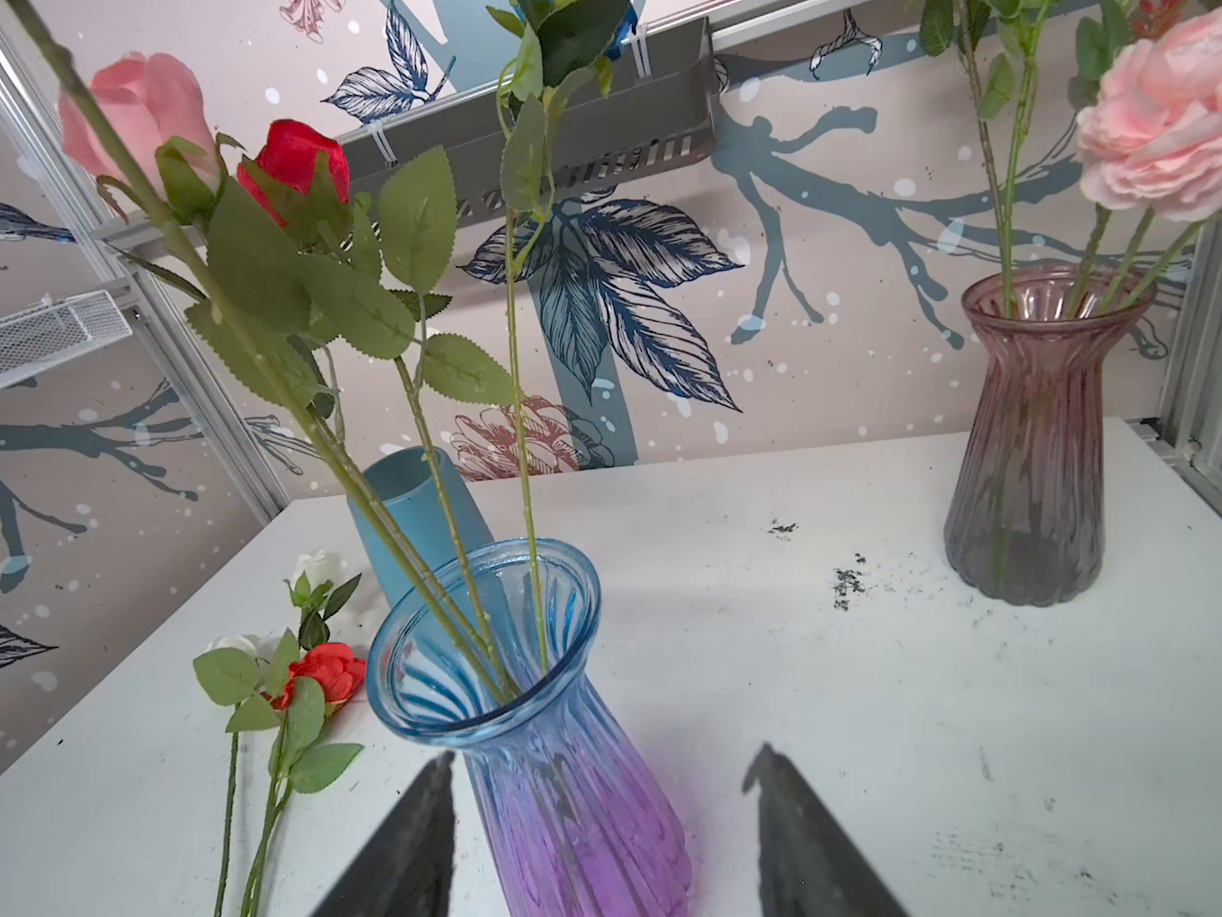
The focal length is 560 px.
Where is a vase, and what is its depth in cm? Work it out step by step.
Pixel: (1024, 533)
Edge pixels: (998, 598), (1064, 264)
Span in the image = √((1064 - 998)² + (598 - 264)²) = 340 px
Physical span ≈ 23.0 cm
Distance = focal length · physical span / span in the image = 560 · 23.0 / 340 = 37.9 cm
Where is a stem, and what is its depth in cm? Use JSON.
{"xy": [235, 734], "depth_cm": 51.5}
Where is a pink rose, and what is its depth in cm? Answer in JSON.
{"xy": [1213, 88], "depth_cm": 21.8}
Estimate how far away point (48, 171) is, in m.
0.696
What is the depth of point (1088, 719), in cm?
35.2
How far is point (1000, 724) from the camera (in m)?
0.363
